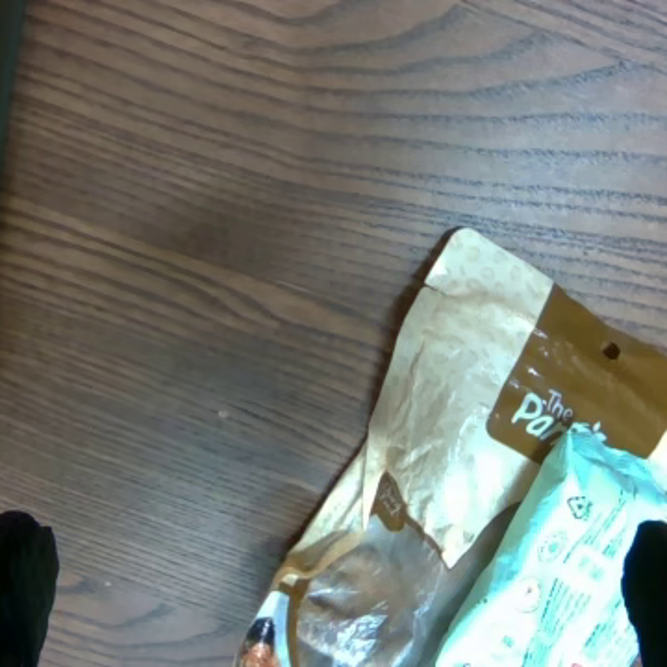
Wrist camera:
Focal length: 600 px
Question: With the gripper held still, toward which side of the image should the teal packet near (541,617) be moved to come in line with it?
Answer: left

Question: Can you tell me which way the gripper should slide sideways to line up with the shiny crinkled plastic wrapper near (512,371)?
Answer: right

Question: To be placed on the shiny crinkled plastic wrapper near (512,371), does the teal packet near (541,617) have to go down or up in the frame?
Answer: up

